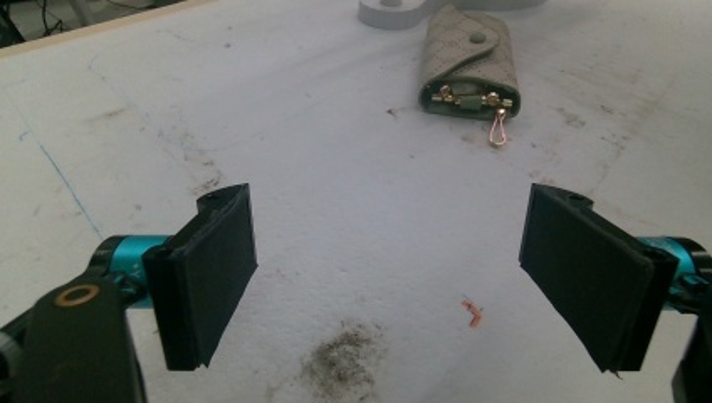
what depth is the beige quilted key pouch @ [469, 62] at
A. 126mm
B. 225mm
B

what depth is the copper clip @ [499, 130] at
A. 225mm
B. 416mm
A

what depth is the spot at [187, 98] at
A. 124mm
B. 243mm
B

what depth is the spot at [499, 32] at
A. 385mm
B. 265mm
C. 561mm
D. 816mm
B

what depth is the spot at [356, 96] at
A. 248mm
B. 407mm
A

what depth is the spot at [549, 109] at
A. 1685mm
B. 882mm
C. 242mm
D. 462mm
C

